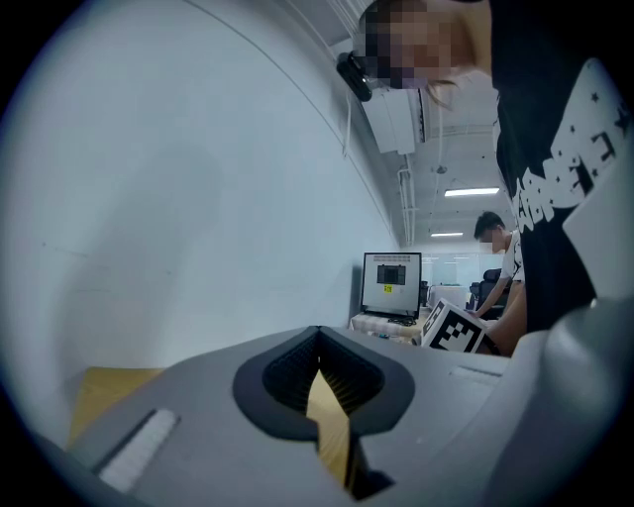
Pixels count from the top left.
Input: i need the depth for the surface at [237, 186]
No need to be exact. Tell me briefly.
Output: The z-distance from the camera to the surface at [237, 186] is 43cm.
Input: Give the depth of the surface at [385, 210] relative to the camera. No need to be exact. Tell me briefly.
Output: The z-distance from the camera to the surface at [385, 210] is 308cm.
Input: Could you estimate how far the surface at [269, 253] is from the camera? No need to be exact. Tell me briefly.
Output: The z-distance from the camera to the surface at [269, 253] is 54cm.
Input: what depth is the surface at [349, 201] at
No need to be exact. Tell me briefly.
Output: The surface at [349, 201] sits 119cm from the camera.
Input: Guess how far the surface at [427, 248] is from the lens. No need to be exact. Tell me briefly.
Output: Seen from the camera, the surface at [427, 248] lies at a depth of 505cm.
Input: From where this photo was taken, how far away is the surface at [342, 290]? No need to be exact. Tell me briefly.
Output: The distance between the lens and the surface at [342, 290] is 103cm.
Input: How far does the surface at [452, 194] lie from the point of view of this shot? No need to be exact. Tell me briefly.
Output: From the viewpoint of this photo, the surface at [452, 194] is 231cm away.
